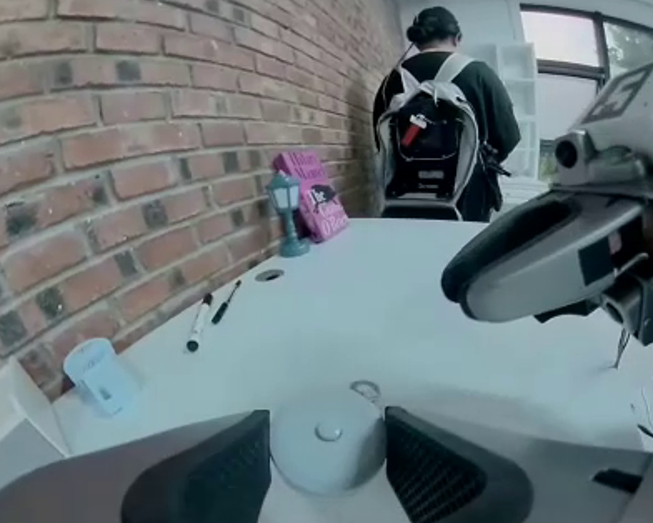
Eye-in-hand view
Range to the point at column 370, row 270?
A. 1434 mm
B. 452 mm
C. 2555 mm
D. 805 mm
B.
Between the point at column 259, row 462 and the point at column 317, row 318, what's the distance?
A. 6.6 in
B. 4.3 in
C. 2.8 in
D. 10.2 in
D.
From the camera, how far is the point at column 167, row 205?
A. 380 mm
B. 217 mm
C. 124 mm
A.
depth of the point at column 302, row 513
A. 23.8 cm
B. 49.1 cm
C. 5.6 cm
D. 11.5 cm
D.
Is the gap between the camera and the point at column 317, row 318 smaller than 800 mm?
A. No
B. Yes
B.
